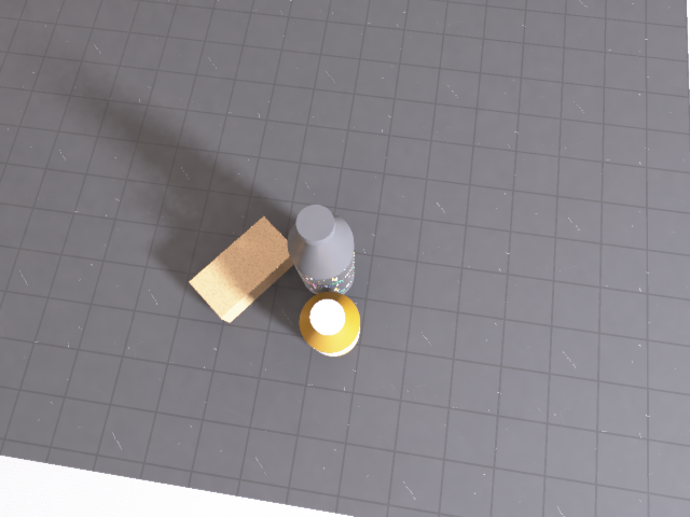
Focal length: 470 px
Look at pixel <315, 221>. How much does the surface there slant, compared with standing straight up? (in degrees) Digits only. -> 90
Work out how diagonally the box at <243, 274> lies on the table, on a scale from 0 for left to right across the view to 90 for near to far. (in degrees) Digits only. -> 44
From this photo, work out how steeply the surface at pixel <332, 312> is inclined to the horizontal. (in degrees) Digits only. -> 0
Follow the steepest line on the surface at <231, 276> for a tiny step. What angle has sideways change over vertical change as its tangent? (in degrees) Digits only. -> 90
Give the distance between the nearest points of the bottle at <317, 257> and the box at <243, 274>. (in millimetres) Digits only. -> 8
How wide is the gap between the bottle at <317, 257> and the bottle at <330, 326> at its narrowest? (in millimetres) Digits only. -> 7
